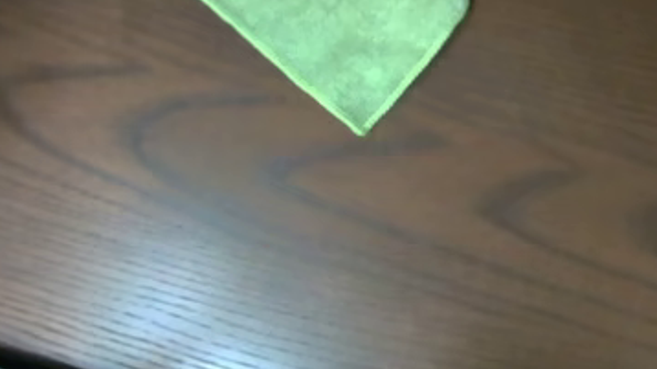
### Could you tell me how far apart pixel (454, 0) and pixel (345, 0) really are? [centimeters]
6.7 centimetres.

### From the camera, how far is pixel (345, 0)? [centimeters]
37.4 centimetres.

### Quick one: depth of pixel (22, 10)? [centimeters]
41.1 centimetres.

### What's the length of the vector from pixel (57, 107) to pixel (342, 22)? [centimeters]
19.3 centimetres.

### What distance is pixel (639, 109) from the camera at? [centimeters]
34.8 centimetres.

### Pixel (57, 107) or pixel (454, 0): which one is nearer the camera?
Pixel (454, 0).

